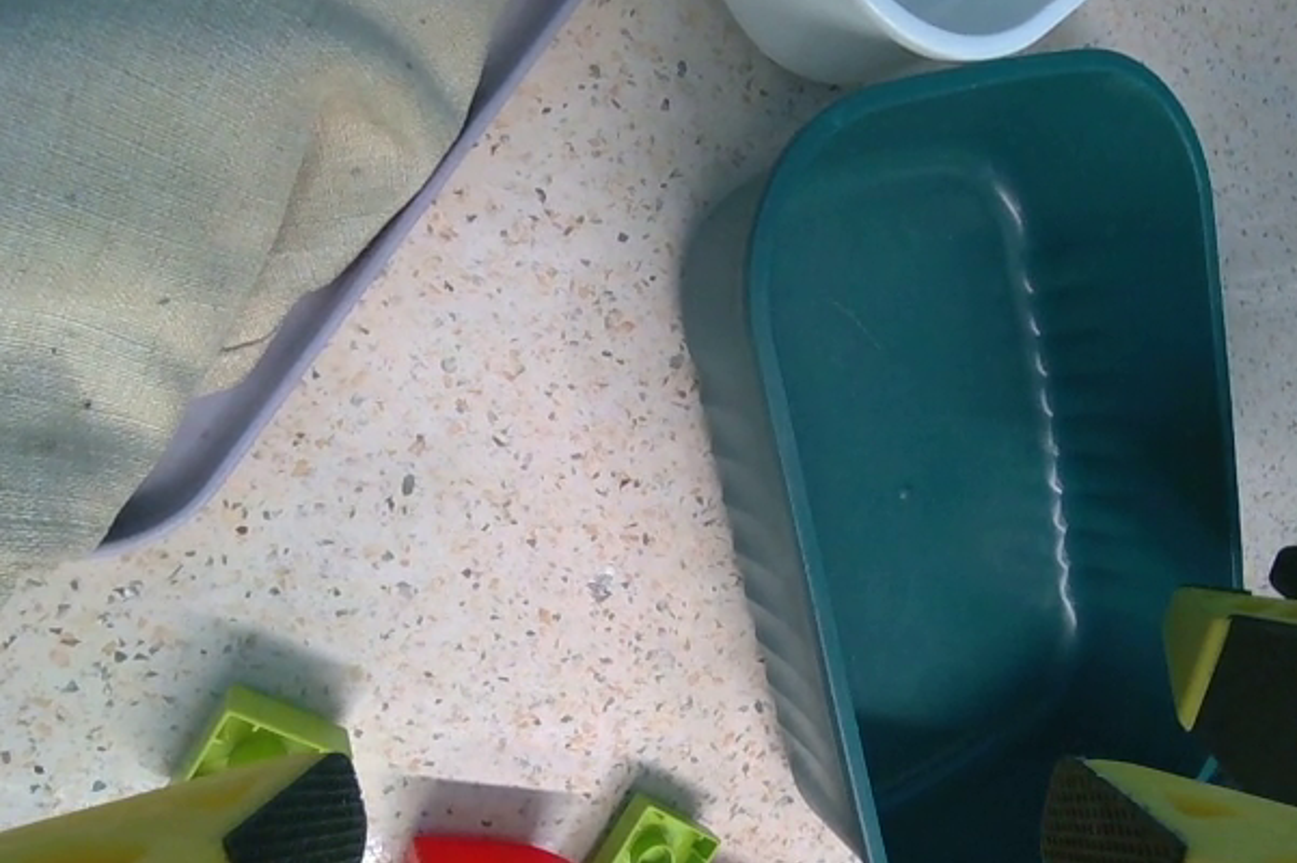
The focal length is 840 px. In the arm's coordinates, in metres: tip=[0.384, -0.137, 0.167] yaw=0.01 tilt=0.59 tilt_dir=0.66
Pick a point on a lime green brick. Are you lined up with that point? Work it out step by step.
Lime green brick: pixel (255, 728)
Where the gripper would land: (437, 553)
Offset right in the image ≈ -0.047 m
Offset up in the image ≈ -0.036 m
Image right, in the arm's axes = (cos(yaw), sin(yaw)) = (cos(0.01), sin(0.01)) = (1.000, 0.010)
Image up, in the arm's axes = (-sin(yaw), cos(yaw)) = (-0.010, 1.000)
Move = offset right * image right + offset up * image up = -0.047 * (1.000, 0.010) + (-0.036) * (-0.010, 1.000) = (-0.047, -0.036) m
Target = tip + move = (0.384, -0.137) + (-0.047, -0.036) = (0.337, -0.173) m
Length of the move = sqrt((-0.047)^2 + (-0.036)^2) = 0.059 m
Lined up (within 0.02 m)? 0.059 >= 0.02, so no
